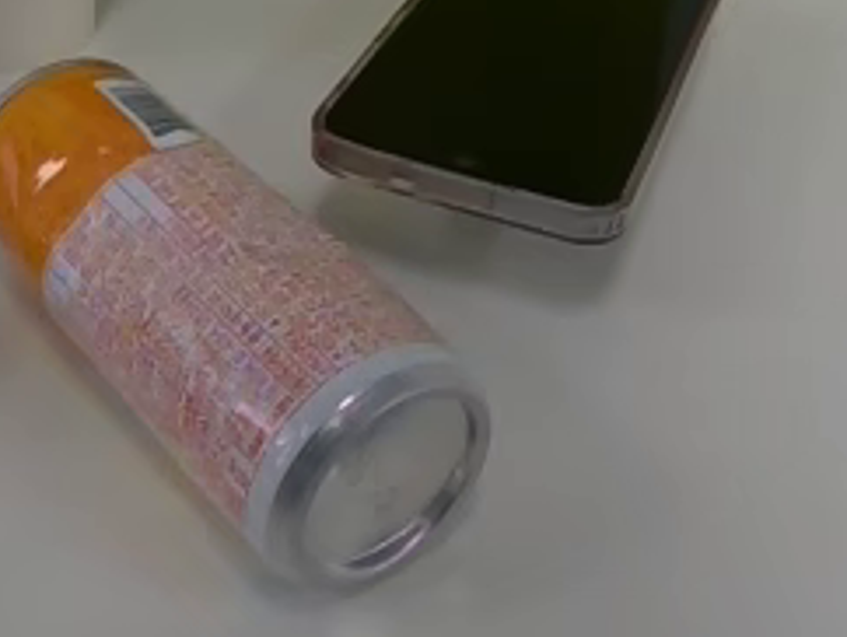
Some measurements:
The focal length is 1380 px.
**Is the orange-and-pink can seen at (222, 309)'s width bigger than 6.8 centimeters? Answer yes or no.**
no

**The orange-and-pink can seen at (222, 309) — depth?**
Its depth is about 26.0 centimeters.

